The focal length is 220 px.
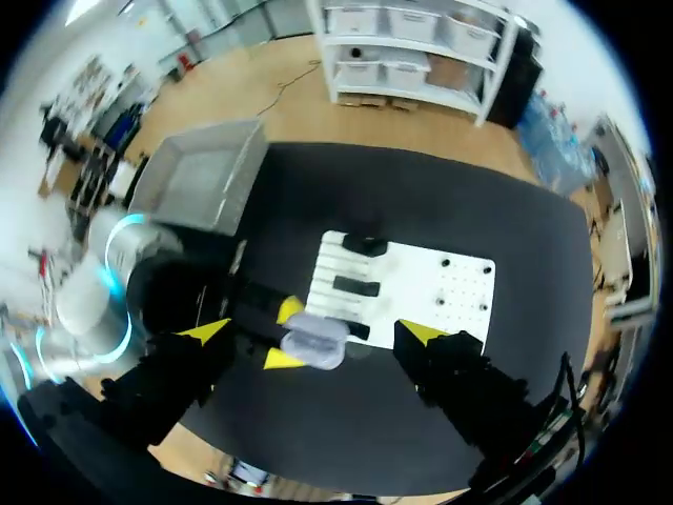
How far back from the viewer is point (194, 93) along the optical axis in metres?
2.070

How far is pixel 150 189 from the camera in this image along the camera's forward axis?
44.4 centimetres

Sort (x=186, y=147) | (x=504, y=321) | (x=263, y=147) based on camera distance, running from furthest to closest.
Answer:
(x=186, y=147) > (x=263, y=147) > (x=504, y=321)

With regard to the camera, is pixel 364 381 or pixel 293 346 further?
pixel 364 381

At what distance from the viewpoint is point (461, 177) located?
34.5cm

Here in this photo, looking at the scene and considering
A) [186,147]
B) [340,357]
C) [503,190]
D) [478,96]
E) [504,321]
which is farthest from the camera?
[478,96]

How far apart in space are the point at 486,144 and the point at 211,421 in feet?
6.360

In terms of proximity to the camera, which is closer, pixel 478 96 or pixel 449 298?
pixel 449 298

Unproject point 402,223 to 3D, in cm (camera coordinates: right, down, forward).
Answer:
(12.8, -3.6, 34.3)

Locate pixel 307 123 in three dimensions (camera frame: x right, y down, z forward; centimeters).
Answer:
(-11.4, -89.5, 145.7)

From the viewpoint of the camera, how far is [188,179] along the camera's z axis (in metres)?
0.475

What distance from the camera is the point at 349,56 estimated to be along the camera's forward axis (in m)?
1.020

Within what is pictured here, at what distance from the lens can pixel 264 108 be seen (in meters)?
1.610

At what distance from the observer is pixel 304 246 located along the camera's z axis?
363mm

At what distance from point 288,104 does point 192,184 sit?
4.926 ft

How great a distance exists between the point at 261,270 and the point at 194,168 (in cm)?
35.3

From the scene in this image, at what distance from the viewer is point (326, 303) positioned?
0.324 metres

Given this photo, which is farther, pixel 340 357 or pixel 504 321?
pixel 504 321

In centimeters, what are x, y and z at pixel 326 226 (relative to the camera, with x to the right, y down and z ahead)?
(0.6, -3.1, 36.7)

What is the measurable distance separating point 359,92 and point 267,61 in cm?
156.5

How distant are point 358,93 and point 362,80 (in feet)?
0.578

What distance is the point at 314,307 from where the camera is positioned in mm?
325

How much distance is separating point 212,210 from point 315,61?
7.497 feet
